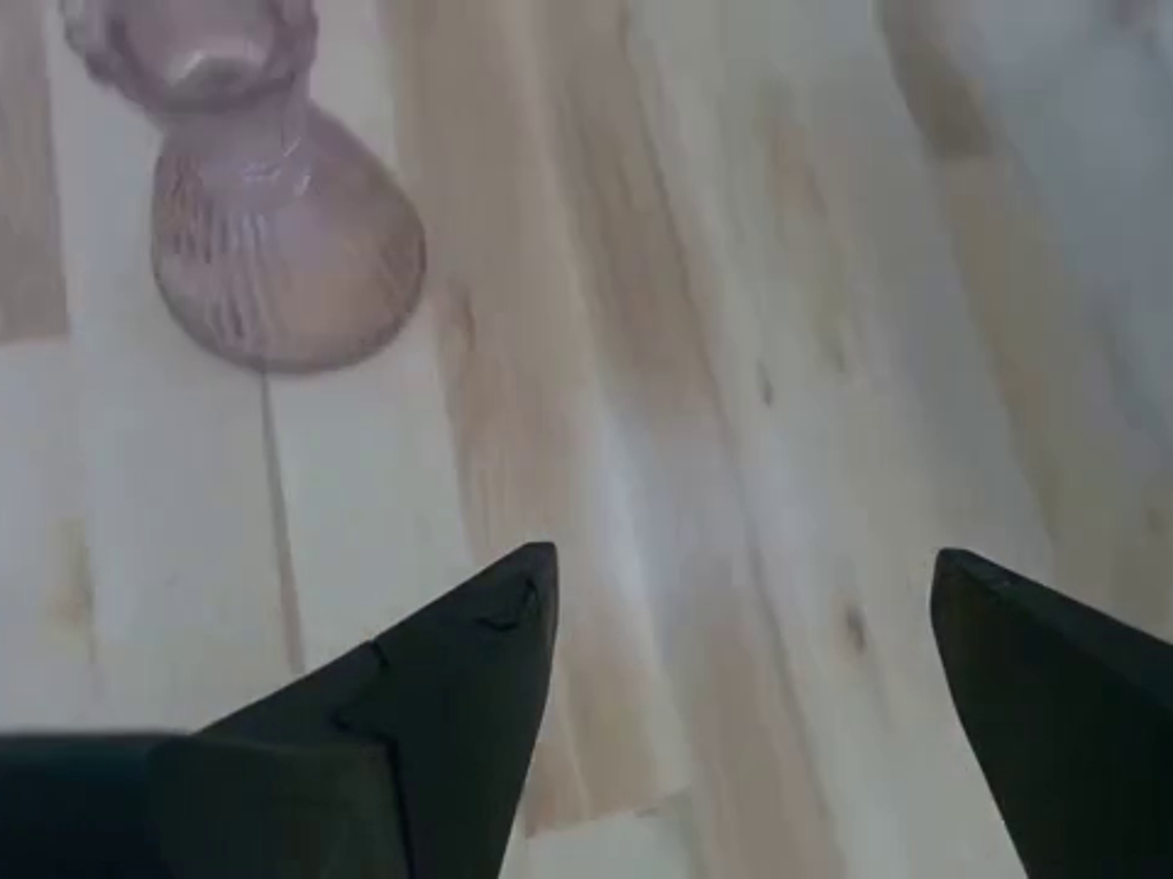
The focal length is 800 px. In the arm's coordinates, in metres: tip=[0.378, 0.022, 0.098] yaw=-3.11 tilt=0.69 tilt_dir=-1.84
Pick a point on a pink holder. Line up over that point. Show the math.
Pink holder: at (257, 208)
Where the gripper would land: (613, 629)
Gap right in the picture ≈ -0.089 m
Gap up in the picture ≈ 0.085 m
Picture right, in the arm's axes = (cos(yaw), sin(yaw)) = (cos(-3.11), sin(-3.11)) = (-1.000, -0.032)
Picture up, in the arm's axes = (-sin(yaw), cos(yaw)) = (0.032, -1.000)
Move = gap right × picture right + gap up × picture up = -0.089 × (-1.000, -0.032) + 0.085 × (0.032, -1.000) = (0.092, -0.082) m
Target = tip + move = (0.378, 0.022) + (0.092, -0.082) = (0.470, -0.060) m
Length of the move = √(0.092² + (-0.082)²) = 0.123 m
Lined up already (within 0.02 m)? 0.123 ≥ 0.02, so no
